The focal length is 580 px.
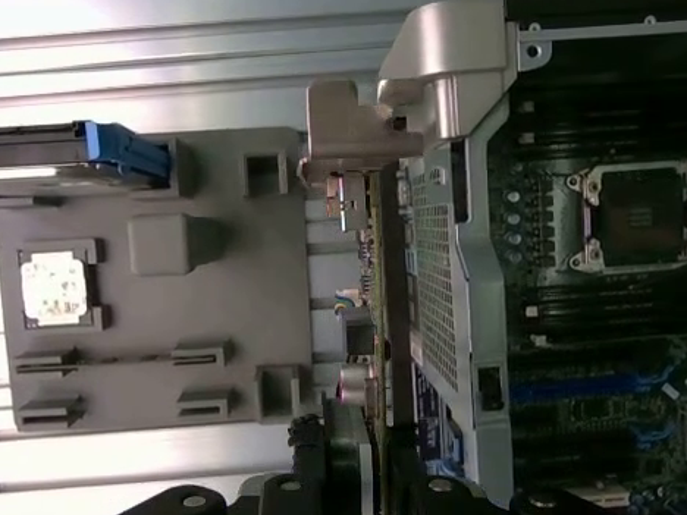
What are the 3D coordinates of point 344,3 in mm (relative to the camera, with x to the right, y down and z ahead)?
(0, -177, 407)

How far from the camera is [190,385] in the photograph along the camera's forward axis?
412 millimetres

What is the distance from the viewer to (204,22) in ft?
1.324

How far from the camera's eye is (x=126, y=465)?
16.51 inches

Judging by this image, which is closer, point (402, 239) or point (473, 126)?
point (473, 126)

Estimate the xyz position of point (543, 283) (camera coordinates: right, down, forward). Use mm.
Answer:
(140, 19, 408)

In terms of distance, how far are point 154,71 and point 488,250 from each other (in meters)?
0.275

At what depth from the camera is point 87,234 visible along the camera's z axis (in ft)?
1.315

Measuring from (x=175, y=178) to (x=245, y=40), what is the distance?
0.382ft

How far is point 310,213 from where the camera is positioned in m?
0.417

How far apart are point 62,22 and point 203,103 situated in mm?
113

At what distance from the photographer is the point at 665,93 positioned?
400 mm

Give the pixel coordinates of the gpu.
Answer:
(372,279)

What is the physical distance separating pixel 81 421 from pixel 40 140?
24.0 centimetres

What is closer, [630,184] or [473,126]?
[473,126]

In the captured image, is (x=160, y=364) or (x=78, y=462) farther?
(x=78, y=462)

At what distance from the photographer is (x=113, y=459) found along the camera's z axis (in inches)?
16.49

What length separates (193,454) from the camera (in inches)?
16.58
